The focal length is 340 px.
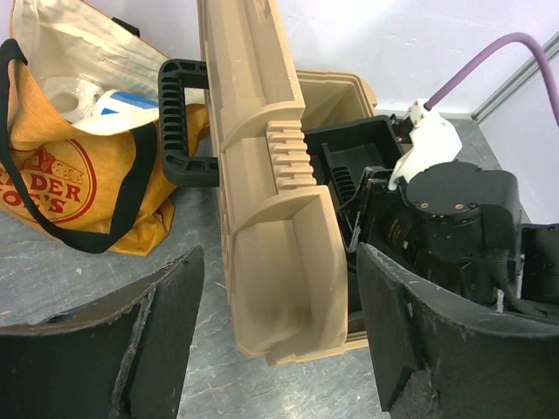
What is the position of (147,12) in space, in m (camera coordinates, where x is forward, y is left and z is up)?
(0.552, 0.224, 0.322)

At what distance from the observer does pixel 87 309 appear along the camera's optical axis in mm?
83

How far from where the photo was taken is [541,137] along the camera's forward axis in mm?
822

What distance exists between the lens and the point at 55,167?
0.427 metres

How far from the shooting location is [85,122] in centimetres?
35.5

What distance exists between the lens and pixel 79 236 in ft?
1.586

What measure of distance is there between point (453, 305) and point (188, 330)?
8.9 cm

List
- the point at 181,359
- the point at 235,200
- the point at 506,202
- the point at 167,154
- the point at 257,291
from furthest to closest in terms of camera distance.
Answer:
1. the point at 167,154
2. the point at 506,202
3. the point at 235,200
4. the point at 257,291
5. the point at 181,359

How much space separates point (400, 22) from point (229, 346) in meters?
0.664

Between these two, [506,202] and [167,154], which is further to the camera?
[167,154]

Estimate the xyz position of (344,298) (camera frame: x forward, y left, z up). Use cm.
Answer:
(15.0, -2.6, -3.9)

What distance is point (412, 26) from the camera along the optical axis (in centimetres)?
67.5

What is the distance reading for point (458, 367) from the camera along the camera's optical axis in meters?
0.064

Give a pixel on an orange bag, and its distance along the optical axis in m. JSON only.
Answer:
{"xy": [79, 183], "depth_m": 0.440}

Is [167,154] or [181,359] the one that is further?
[167,154]

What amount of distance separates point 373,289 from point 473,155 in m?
0.896

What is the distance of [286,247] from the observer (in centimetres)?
17.2

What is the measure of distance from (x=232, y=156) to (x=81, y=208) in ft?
1.176
